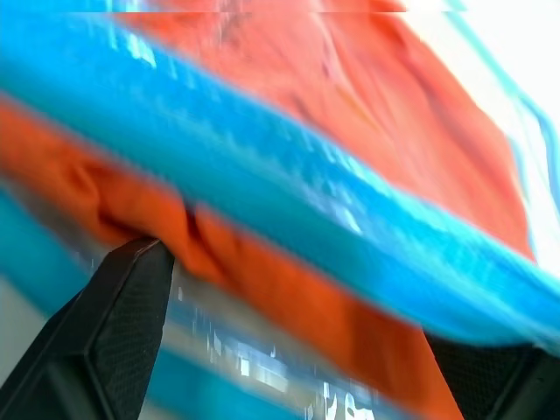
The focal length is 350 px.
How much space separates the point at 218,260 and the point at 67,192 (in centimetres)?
3.8

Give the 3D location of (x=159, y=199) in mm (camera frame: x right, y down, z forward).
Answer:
(-27, -2, 79)

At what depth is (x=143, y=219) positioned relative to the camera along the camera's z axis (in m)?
0.08

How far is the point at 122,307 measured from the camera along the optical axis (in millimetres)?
64

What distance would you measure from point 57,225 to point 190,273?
3.4cm

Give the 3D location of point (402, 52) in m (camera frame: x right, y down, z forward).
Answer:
(0.063, -0.077, 0.169)

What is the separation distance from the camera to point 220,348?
0.09 metres

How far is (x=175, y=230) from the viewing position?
0.08 metres

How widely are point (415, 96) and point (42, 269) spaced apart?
0.16 metres

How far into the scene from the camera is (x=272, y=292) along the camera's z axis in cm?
8.8

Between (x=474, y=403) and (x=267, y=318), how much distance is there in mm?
50

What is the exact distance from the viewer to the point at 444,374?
0.244 feet

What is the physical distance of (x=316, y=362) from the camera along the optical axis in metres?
0.10

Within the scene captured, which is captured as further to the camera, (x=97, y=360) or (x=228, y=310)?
(x=228, y=310)

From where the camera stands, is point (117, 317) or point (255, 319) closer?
point (117, 317)

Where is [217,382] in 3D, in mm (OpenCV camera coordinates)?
(-15, 46, 90)

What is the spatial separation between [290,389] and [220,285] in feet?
0.12

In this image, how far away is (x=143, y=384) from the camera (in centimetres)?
7.2

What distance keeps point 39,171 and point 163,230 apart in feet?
0.10

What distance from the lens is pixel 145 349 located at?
7.3 centimetres
